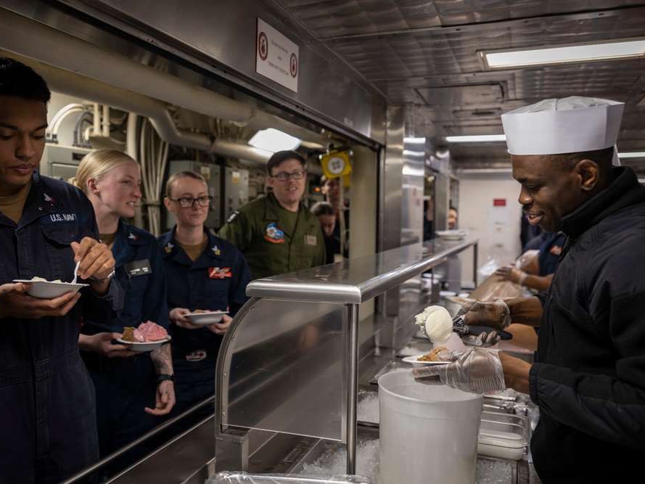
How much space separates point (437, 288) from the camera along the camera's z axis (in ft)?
15.0

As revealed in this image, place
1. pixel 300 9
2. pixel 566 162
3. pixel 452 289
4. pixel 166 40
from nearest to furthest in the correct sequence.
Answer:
pixel 566 162
pixel 166 40
pixel 300 9
pixel 452 289

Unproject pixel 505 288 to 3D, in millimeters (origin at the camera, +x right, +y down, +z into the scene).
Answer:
(1536, 390, 4325)

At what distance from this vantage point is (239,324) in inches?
51.0

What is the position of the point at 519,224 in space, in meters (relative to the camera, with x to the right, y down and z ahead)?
(3.57, -0.32, 9.35)

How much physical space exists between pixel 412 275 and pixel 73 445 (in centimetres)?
122

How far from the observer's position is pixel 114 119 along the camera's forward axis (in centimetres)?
467

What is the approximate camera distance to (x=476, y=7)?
1982 mm

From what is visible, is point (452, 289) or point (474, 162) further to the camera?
point (474, 162)

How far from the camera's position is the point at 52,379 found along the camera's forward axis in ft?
5.04

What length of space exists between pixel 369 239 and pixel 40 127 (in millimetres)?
2713

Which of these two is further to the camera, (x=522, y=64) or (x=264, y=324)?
(x=522, y=64)

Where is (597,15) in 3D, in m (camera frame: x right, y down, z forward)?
(1.10, -0.90, 2.06)

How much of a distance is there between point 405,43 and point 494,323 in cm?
136

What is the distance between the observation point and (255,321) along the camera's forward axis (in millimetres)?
1317

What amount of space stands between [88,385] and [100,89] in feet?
6.03

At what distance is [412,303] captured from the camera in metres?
3.95

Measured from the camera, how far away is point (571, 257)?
1210 mm

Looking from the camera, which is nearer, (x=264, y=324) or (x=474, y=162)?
(x=264, y=324)

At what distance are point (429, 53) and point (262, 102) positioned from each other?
0.94m

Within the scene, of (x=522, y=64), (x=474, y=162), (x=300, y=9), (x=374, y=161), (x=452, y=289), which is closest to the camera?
(x=300, y=9)

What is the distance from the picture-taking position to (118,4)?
4.30ft

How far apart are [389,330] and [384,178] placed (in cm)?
133
